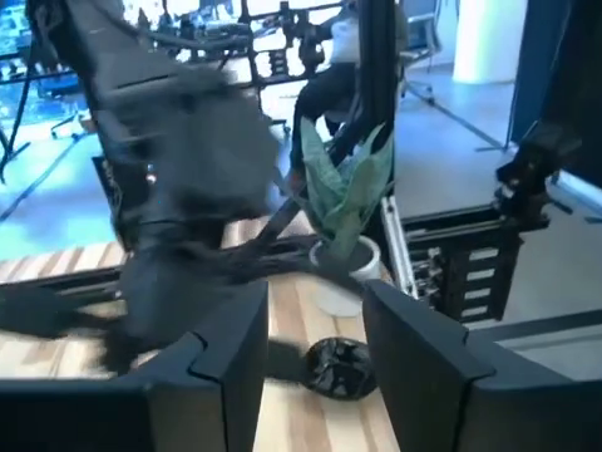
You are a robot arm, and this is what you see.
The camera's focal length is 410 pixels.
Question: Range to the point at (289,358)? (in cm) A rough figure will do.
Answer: I'd estimate 27 centimetres.

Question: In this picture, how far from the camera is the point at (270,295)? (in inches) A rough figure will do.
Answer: Around 24 inches.

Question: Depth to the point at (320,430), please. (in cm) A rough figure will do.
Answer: Depth: 42 centimetres.

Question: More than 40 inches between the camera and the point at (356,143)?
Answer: no

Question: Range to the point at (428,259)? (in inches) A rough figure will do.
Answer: It's roughly 27 inches from the lens.

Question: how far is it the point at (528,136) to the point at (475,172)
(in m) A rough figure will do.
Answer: About 2.34 metres.

